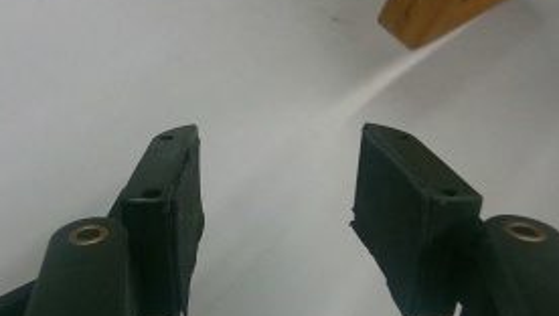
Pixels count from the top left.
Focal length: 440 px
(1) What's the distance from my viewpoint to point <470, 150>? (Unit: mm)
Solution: The camera is 210 mm from point <470, 150>.
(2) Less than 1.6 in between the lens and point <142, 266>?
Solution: No
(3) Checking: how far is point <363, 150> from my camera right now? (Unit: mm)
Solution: Its depth is about 107 mm.
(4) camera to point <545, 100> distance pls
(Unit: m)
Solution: Close to 0.247 m.
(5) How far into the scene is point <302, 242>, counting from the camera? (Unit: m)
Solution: Depth: 0.160 m.
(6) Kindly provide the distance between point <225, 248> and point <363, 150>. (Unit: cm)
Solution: It's about 6.6 cm.
